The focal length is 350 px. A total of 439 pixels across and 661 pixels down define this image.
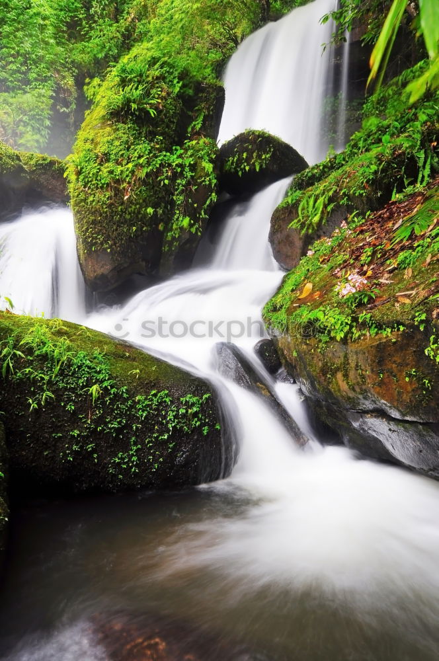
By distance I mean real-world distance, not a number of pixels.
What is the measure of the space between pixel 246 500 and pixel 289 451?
828mm

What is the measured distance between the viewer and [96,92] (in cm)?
786

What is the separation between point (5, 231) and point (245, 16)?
11.7 m

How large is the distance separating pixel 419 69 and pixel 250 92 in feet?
33.0

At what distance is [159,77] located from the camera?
7.15m

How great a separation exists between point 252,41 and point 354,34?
16.4ft

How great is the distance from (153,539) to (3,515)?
102 centimetres

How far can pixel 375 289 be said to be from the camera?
120 inches

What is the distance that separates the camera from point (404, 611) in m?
2.01

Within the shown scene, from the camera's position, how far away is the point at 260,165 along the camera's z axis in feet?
25.9

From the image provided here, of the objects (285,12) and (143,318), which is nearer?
(143,318)

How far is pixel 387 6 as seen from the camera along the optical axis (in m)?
5.78

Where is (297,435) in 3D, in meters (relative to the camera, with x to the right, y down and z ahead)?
(0.87, 1.17, 3.93)

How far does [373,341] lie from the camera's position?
111 inches

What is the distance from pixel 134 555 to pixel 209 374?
2.14 meters

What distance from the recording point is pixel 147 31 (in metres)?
10.4

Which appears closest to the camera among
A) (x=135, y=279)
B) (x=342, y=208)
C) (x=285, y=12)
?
(x=342, y=208)

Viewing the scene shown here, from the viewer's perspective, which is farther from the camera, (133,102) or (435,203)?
(133,102)

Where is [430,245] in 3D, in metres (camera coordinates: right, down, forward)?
(1.73, -0.70, 2.90)

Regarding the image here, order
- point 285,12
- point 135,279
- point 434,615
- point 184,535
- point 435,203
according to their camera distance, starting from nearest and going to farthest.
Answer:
point 434,615, point 184,535, point 435,203, point 135,279, point 285,12

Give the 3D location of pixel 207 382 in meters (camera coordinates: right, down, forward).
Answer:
(-0.13, 0.56, 3.82)

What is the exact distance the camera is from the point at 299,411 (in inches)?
165

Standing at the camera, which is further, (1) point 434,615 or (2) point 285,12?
(2) point 285,12
